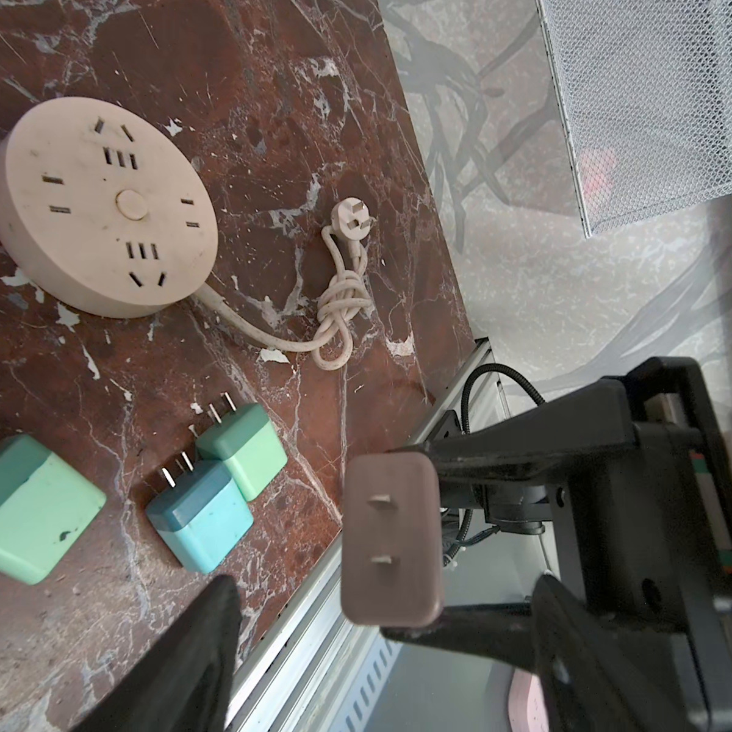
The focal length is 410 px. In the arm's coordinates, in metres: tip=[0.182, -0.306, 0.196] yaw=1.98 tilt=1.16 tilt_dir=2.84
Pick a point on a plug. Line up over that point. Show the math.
Plug: pixel (17, 509)
Where the gripper would land: (53, 555)
Offset right in the picture ≈ -0.025 m
Offset up in the picture ≈ 0.020 m
Picture right, in the arm's axes = (cos(yaw), sin(yaw)) = (cos(1.98), sin(1.98)) = (-0.398, 0.917)
Picture up, in the arm's axes = (-sin(yaw), cos(yaw)) = (-0.917, -0.398)
Move = offset right × picture right + offset up × picture up = -0.025 × (-0.398, 0.917) + 0.020 × (-0.917, -0.398) = (-0.008, -0.031) m
New position = tip + move = (0.182, -0.306) + (-0.008, -0.031) = (0.174, -0.337) m
Distance to move = √((-0.008)² + (-0.031)²) = 0.032 m
Lined up before the move (within 0.02 m)? 0.032 ≥ 0.02, so no
